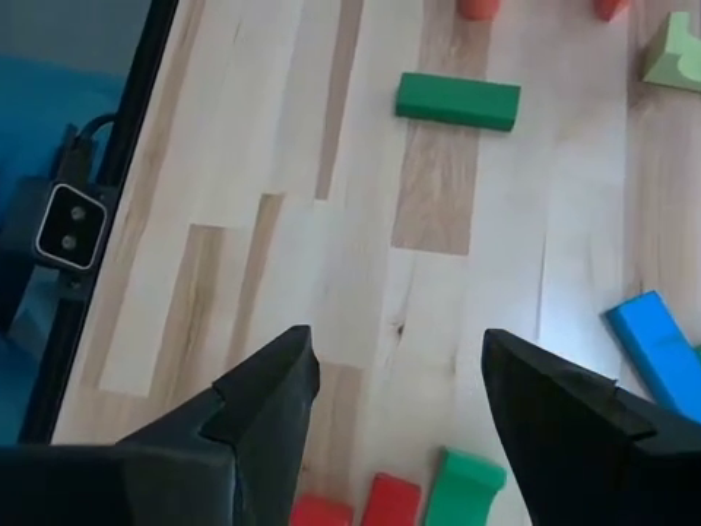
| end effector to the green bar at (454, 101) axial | 213 mm |
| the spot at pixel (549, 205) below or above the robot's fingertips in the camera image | above |
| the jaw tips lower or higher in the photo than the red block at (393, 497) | higher |
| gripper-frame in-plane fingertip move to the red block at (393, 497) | right: 8 mm; down: 139 mm |
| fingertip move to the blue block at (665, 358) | right: 147 mm; down: 72 mm; forward: 112 mm |
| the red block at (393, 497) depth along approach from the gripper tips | 88 mm |
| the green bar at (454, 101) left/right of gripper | right |
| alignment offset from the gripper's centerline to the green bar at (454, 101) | right: 50 mm; up: 49 mm |
